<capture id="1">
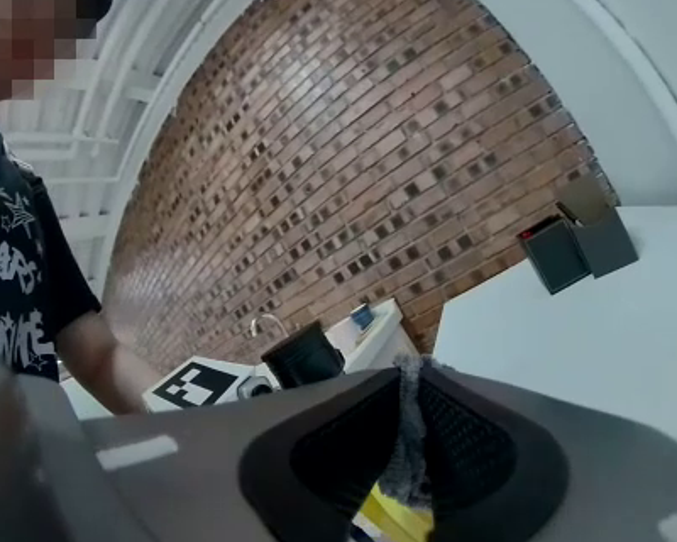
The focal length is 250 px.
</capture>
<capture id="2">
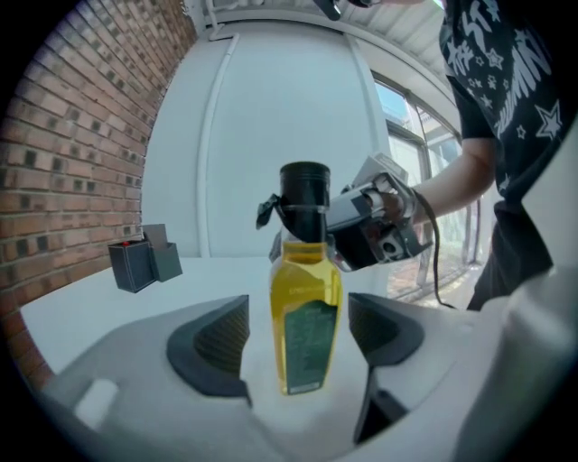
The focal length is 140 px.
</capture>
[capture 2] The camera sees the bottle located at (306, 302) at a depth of 7.0 cm.
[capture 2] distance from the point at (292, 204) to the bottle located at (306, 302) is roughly 5.5 cm
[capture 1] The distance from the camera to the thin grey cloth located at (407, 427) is 9.9 cm.
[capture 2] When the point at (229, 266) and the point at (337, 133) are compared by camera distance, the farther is the point at (337, 133).
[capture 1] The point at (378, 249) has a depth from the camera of 87.7 cm.
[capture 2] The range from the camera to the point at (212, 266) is 49.5 cm.
